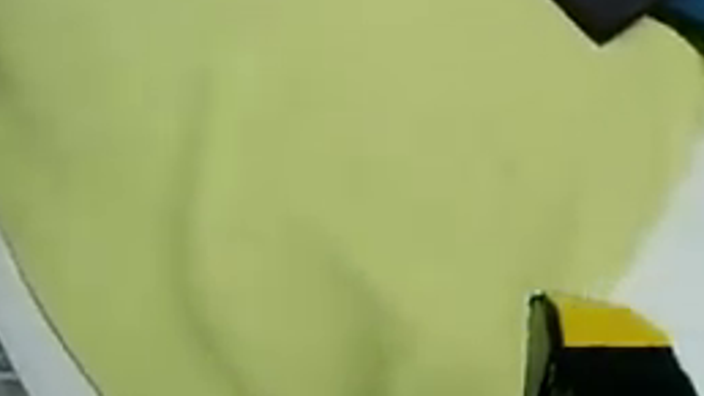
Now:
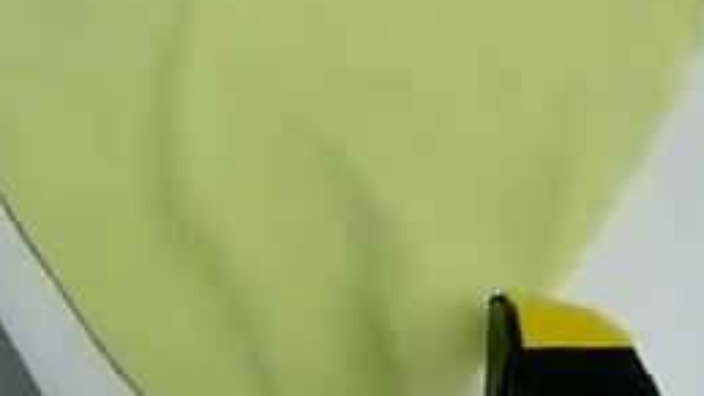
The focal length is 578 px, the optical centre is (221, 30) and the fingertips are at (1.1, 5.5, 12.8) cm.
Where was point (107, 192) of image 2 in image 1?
[125, 274]
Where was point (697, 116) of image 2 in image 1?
[695, 209]
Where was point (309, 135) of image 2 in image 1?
[316, 233]
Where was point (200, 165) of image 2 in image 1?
[213, 252]
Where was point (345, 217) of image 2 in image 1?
[347, 308]
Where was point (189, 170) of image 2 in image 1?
[203, 257]
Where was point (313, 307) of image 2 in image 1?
[315, 394]
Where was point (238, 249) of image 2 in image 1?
[247, 338]
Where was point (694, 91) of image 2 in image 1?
[697, 175]
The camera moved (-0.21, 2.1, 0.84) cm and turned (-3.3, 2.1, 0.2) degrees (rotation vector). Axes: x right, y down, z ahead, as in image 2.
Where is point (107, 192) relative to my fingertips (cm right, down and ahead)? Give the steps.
Same point in image 1: (125, 274)
Lens distortion: too large to triangulate
Estimated depth ~ 15.3 cm
Right of the camera ~ -3.1 cm
Down from the camera ~ 4.5 cm
Offset = (right, down, depth) - fingertips = (-3.1, 4.5, 15.3) - (1.1, 5.5, 12.8) = (-4.2, -1.0, 2.5) cm
Between the fingers? no
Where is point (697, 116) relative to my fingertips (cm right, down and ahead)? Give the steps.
Same point in image 1: (695, 209)
Lens distortion: too large to triangulate
Estimated depth ~ 13.5 cm
Right of the camera ~ 15.0 cm
Down from the camera ~ 2.7 cm
Offset = (right, down, depth) - fingertips = (15.0, 2.7, 13.5) - (1.1, 5.5, 12.8) = (13.9, -2.8, 0.7) cm
Between the fingers? no
